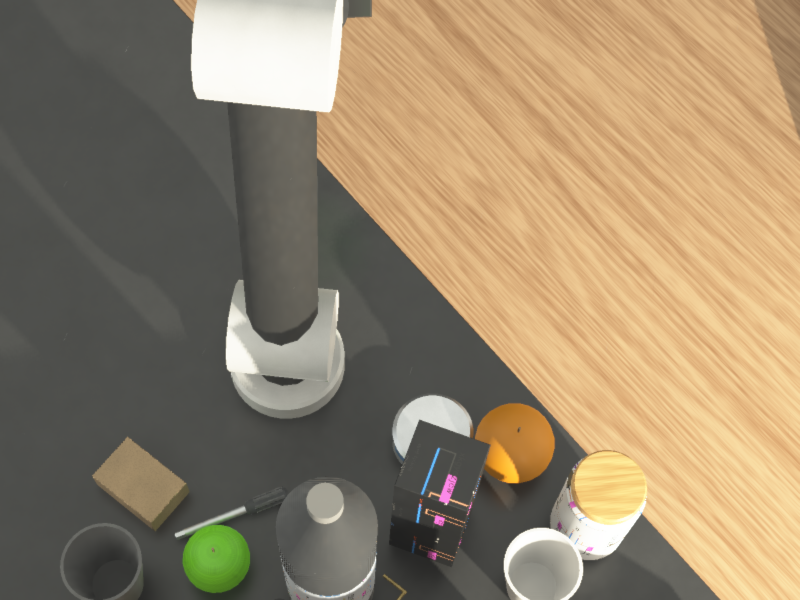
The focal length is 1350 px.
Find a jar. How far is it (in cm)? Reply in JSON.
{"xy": [600, 502], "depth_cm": 127.4}
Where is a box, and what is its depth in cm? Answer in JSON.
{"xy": [141, 483], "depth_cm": 138.3}
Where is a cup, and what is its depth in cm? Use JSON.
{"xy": [103, 564], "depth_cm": 137.7}
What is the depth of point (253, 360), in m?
1.35
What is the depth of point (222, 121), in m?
1.60
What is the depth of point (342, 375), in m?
1.46
